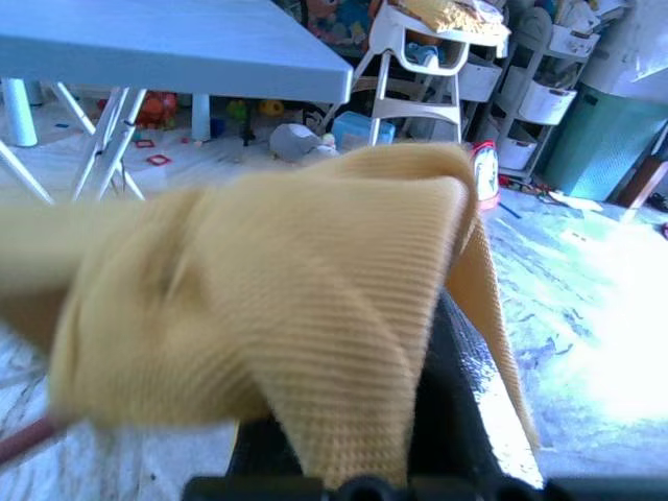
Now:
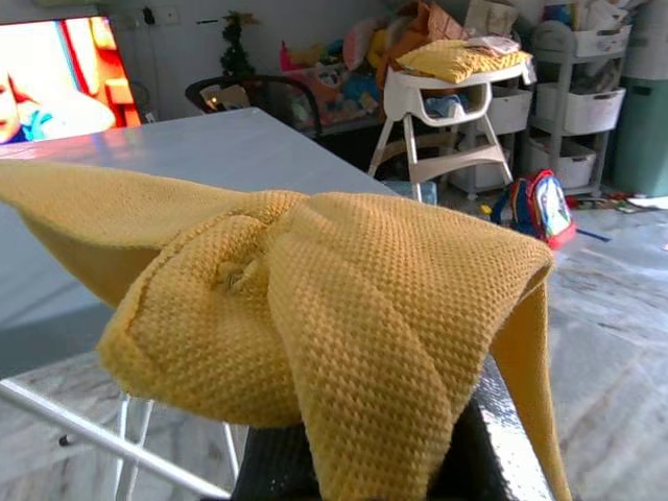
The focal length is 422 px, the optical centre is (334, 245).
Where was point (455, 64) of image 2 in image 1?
[442, 14]
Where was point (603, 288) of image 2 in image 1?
[500, 250]
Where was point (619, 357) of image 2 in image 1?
hidden
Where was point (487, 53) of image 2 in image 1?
[473, 15]
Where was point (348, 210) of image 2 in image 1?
moved
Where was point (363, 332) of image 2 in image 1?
moved
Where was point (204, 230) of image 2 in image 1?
moved
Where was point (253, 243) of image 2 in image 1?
moved
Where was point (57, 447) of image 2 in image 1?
out of view
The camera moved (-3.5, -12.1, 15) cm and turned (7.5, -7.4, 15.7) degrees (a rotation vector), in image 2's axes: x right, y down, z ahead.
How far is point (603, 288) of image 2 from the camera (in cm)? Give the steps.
Same point in image 1: (500, 250)
Lens distortion: small
Without the rotation = (500, 250) rotated by (-7.5, 7.4, -15.7) degrees = (569, 251)
Parallax in y = 251 - 288 = -37 px
Pixels from centre = 251 - 245 = 6 px
Depth = (focal length * move down - pixels from centre * move ahead) / parallax = (422 * (-12.1) - 6 * 15) / (-37) = (-5106.2 - 90) / (-37) = -5196.2 / (-37) = 140.4 cm
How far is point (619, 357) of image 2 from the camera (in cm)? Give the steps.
Same point in image 1: hidden, so can't triangulate
Depth by eye: about 112.5 cm
